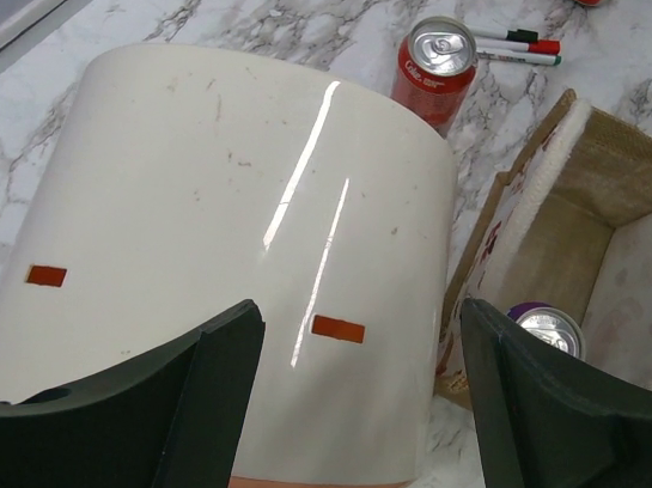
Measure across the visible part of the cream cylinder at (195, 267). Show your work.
Actual span: about 18.7 cm
Edges: (16, 241), (441, 303)
Span in the image = sqrt((441 - 16)^2 + (303 - 241)^2) = 429 px
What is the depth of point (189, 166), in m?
0.183
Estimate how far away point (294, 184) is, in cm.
18.7
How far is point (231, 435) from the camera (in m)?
0.117
